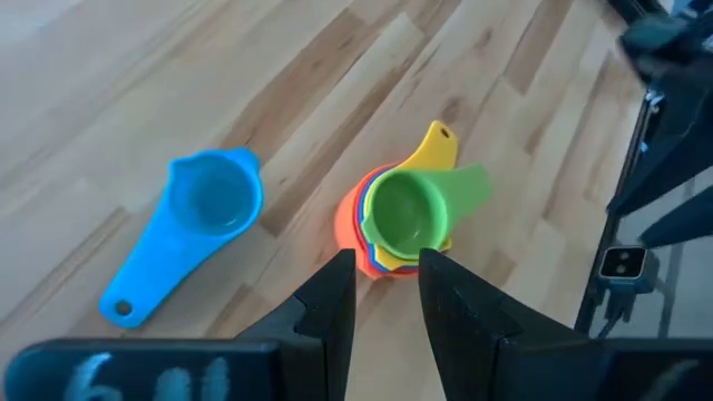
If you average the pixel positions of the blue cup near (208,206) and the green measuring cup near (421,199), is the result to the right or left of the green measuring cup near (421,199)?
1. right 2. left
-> 2. left
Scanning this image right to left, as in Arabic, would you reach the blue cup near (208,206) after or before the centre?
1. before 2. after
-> 2. after
